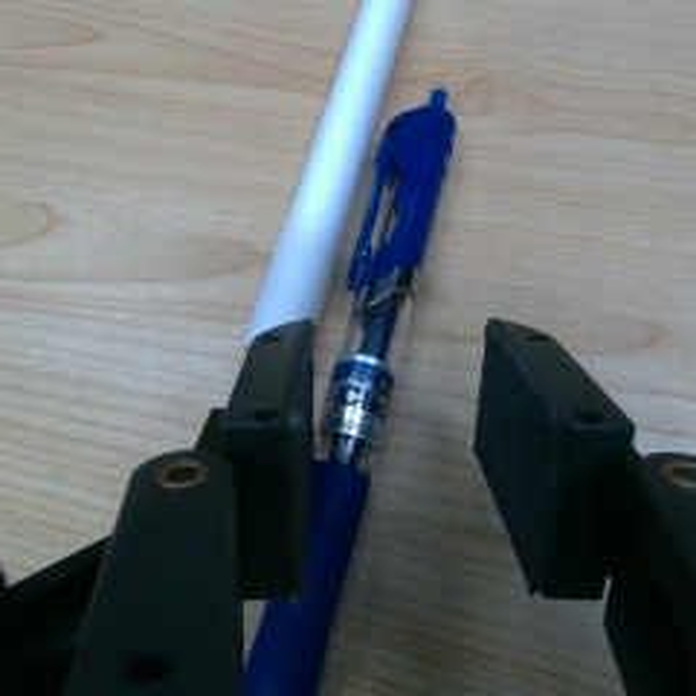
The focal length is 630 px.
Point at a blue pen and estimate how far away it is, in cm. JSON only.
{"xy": [416, 146], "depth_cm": 14.0}
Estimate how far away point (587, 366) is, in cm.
12.3
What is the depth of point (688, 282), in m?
0.131
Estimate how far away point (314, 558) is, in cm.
8.8
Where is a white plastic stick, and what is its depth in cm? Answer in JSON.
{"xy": [291, 294], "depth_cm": 12.1}
